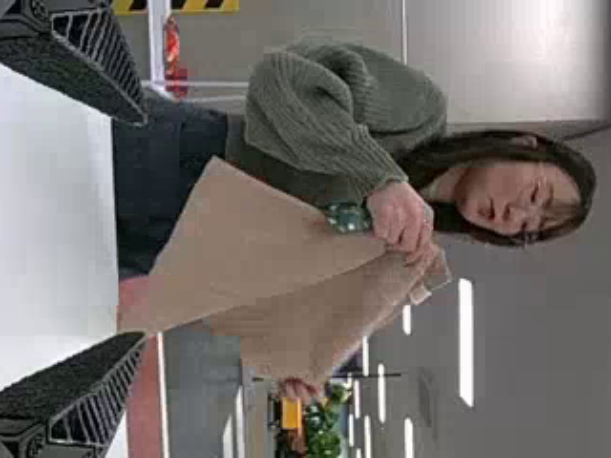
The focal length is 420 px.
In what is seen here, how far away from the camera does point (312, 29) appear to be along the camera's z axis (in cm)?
206.4

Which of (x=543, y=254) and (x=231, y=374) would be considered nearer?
(x=543, y=254)

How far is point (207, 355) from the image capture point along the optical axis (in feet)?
14.59

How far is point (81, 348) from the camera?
517mm

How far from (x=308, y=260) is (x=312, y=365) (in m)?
0.20

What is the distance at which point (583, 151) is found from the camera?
2.35 metres

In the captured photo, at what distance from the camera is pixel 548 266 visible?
107.21 inches

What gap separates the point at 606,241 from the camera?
218.9 centimetres

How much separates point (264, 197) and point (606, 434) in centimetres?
268.4

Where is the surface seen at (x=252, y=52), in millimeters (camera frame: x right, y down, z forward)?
(-263, -887, 2068)

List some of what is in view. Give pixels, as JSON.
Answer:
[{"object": "towel", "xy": [258, 258]}]

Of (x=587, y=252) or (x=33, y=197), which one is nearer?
(x=33, y=197)

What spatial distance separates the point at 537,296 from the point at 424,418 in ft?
11.30

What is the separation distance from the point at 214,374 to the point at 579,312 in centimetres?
369.8

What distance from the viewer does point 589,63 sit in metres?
2.06

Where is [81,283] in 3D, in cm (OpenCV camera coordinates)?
(-28.4, 6.9, 52.3)

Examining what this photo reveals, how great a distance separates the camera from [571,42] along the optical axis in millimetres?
2056

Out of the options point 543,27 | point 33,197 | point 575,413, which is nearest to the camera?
point 33,197
